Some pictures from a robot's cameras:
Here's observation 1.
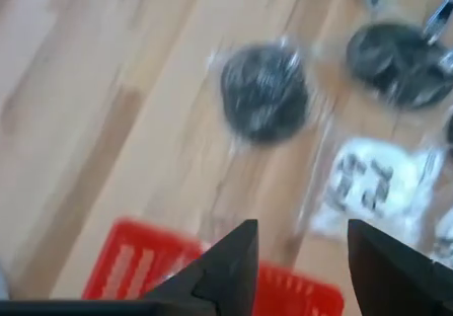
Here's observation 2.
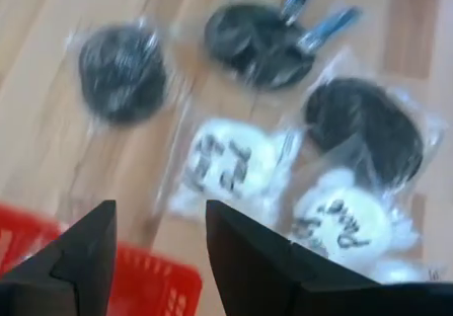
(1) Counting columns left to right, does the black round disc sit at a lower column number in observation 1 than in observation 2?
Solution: no
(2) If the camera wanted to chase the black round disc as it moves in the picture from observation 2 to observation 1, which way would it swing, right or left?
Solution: right
